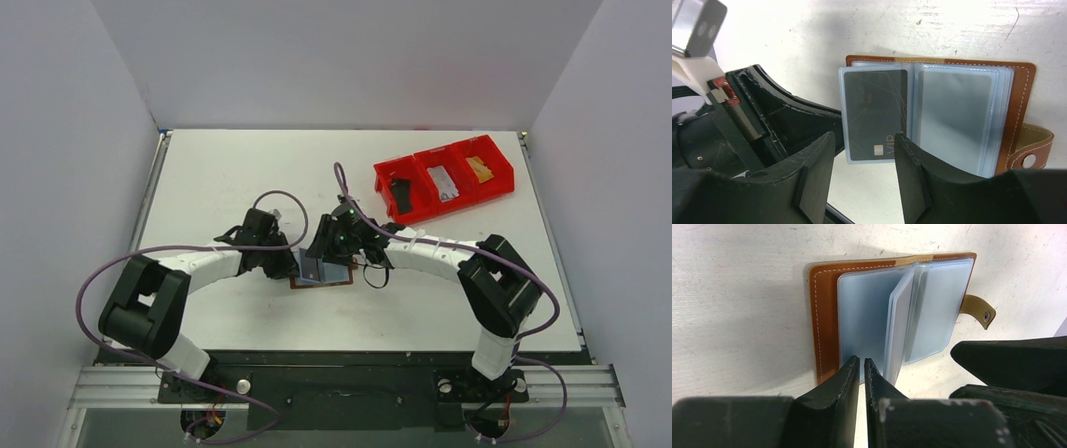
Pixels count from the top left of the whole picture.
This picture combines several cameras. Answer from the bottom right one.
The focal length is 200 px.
The depth of the holder seen at <825, 317> is 5.1 inches.
The spot at <847, 401> lies at roughly 3.5 inches from the camera.
distance from the holder seen at <825, 317> to the spot at <847, 401> is roughly 2.4 inches
Of the spot at <722, 260> and the spot at <1005, 282>, the one nearer the lens is the spot at <722, 260>.
The range from the camera to the spot at <800, 315> is 4.9 inches.
The depth of the spot at <699, 258> is 3.4 inches.
The distance between the camera and the spot at <937, 353> comes out to 9.6 inches.
The segment joining the spot at <1005, 282> and the spot at <861, 322> has a length of 8.4 inches.
